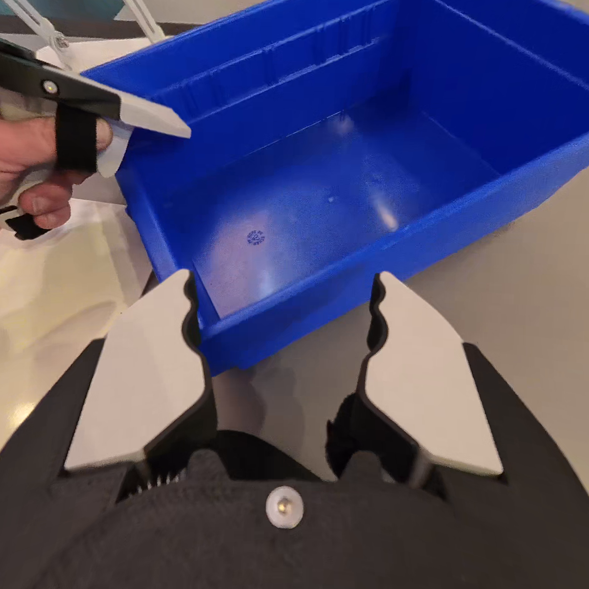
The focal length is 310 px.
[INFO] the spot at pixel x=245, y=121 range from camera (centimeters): 27.0
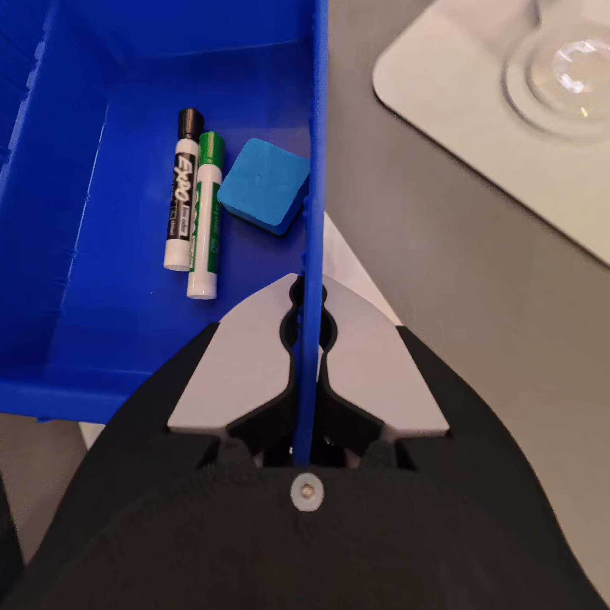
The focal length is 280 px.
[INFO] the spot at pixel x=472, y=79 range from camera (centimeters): 18.7
